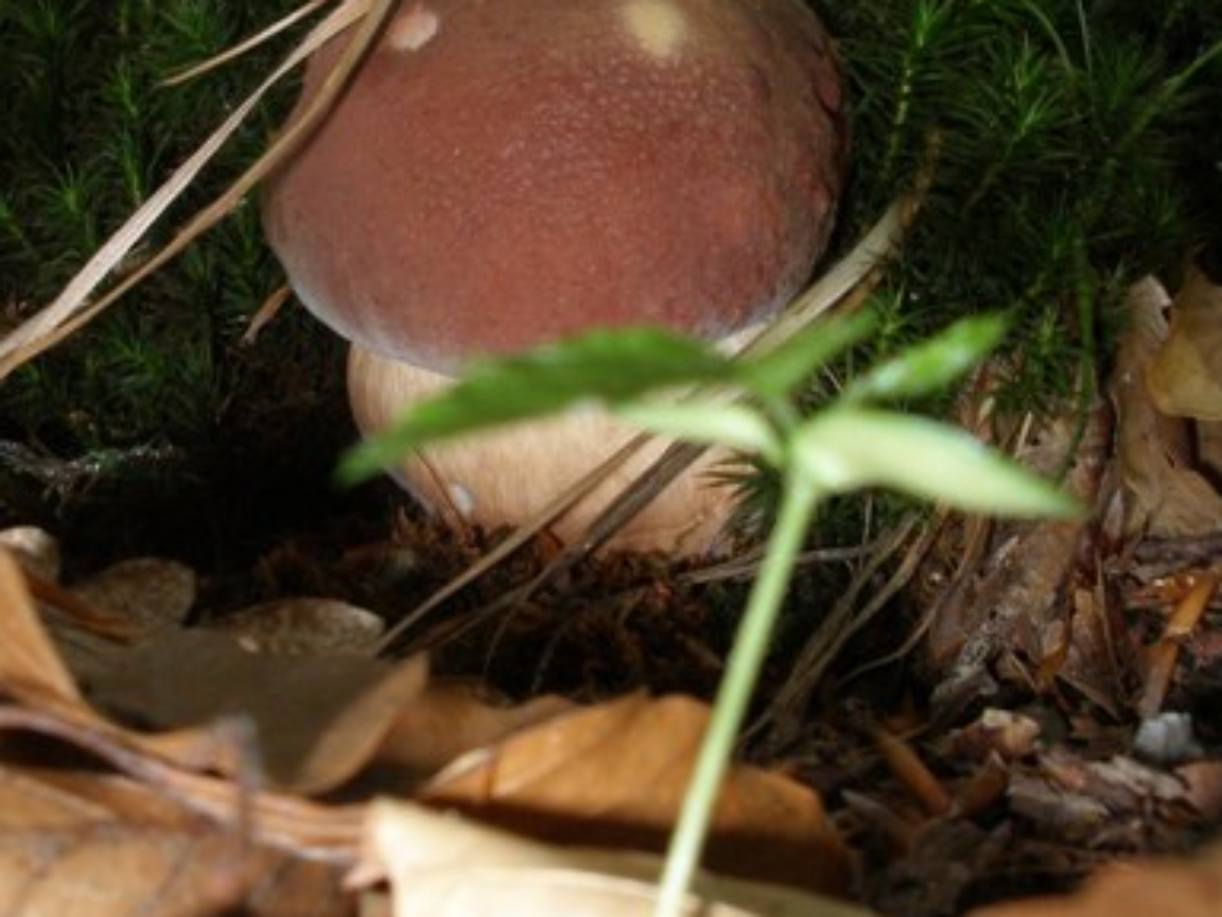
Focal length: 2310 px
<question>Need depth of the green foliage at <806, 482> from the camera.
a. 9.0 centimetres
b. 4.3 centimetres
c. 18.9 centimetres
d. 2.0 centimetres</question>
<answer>c. 18.9 centimetres</answer>
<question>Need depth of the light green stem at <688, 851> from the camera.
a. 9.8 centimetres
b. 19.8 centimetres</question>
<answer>b. 19.8 centimetres</answer>
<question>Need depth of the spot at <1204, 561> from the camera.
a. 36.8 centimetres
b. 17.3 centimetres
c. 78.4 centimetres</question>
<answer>a. 36.8 centimetres</answer>
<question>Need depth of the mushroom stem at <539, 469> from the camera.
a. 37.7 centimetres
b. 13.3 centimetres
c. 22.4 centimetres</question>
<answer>a. 37.7 centimetres</answer>
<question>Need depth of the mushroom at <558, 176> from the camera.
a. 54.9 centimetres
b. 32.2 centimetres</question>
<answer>b. 32.2 centimetres</answer>
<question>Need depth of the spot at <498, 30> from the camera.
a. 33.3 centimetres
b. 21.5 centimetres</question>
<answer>a. 33.3 centimetres</answer>
